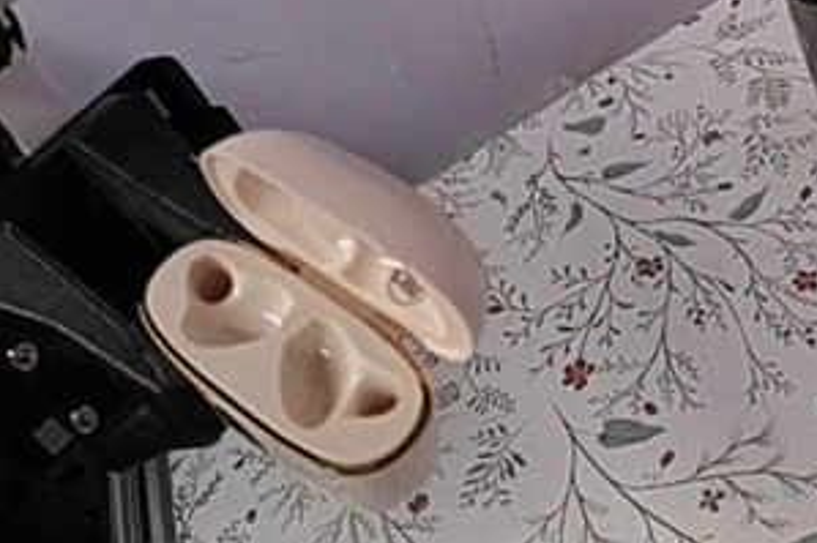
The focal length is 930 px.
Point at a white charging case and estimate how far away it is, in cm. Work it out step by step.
Position in the image: (288, 323)
Endpoints: (253, 438), (387, 172)
Size in pixels = √((387 - 253)² + (438 - 172)²) = 298 px
Actual size ≈ 4.4 cm
Distance = focal length × actual size / size in pixels = 930 × 4.4 / 298 = 13.7 cm
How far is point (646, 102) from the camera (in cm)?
59.1
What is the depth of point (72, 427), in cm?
21.4
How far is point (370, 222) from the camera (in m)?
0.132
